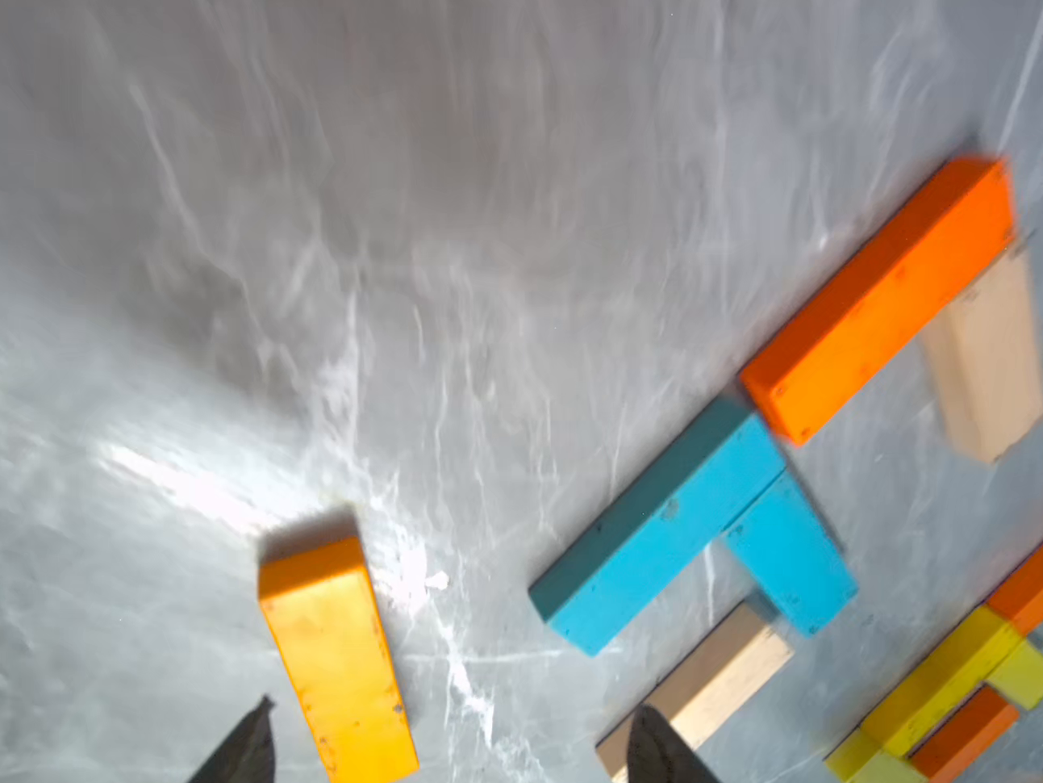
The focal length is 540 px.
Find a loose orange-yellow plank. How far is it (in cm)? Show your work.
Position in the image: (340, 669)
Edges: (295, 686), (389, 657)
Span in pixels = sqrt((389 - 295)^2 + (686 - 657)^2) = 98 px
Actual span: about 2.7 cm
Distance from the camera = focal length * actual span / span in pixels = 540 * 2.7 / 98 = 14.9 cm
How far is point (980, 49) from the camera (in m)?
0.15
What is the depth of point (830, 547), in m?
0.20
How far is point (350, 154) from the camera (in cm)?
11.6
